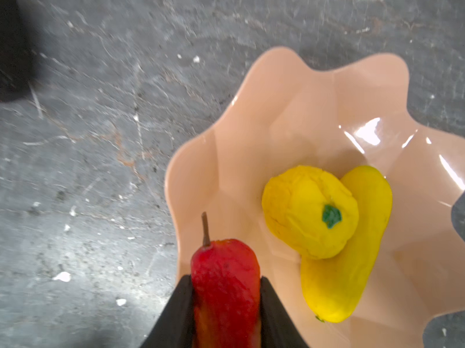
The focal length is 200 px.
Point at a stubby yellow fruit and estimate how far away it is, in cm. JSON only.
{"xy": [309, 206], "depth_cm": 14.0}
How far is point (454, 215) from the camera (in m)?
0.234
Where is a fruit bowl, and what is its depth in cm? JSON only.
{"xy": [332, 120], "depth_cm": 17.2}
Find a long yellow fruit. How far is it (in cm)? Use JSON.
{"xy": [334, 278], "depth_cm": 14.6}
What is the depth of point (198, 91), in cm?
18.7
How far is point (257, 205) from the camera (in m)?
0.184
